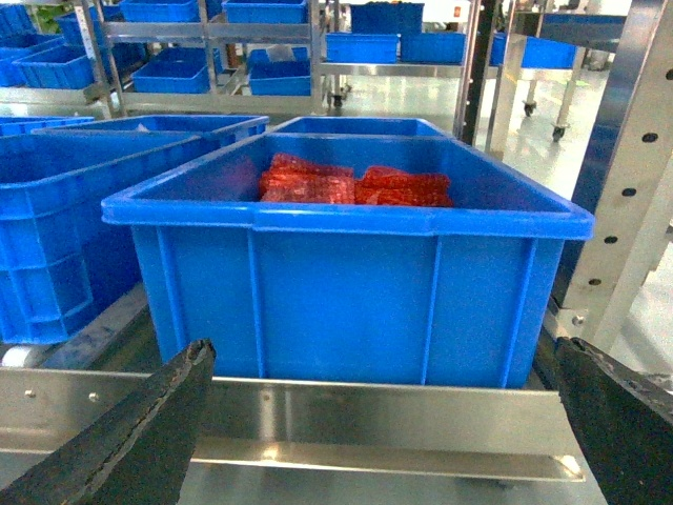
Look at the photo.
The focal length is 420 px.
Robot, how far forward along the tool axis is the blue bin at (x=347, y=274) from your fingertips in cm? A rough figure will do. Spell it out. -> Twenty centimetres
Must the jaws be moved left so they line up with the perforated steel post at (x=631, y=179)? -> No
The lip at (x=347, y=220): how far in front of the fingers, along the direction the hand points in cm? A rough figure will do. Spell it out. -> Nineteen centimetres
How far must I translate sideways so my jaws align with the lip at (x=347, y=220) in cm? A rough figure will do. Spell it out. -> One centimetre to the left
Determine the axial distance between the fingertips and the perforated steel post at (x=631, y=179). I need it in cm. A rough figure will do. Spell it out. -> Thirty centimetres
How far should the hand move laterally to line up with the blue bin at (x=347, y=274) in cm? A rough figure will do. Spell it out. -> One centimetre to the left
